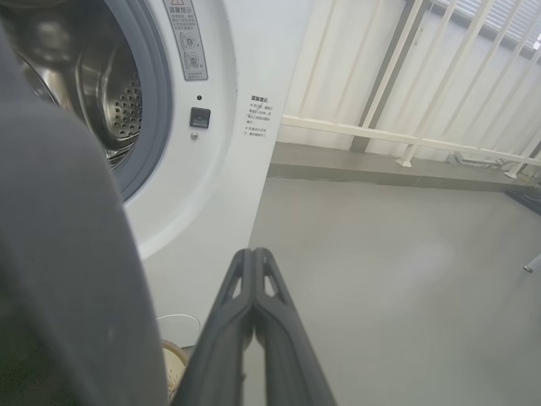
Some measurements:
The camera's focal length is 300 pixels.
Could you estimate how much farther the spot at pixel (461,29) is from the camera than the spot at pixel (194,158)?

about 2.9 ft

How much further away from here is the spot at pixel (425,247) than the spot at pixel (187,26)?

about 2.6 ft

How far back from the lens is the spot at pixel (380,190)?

about 4.6 ft

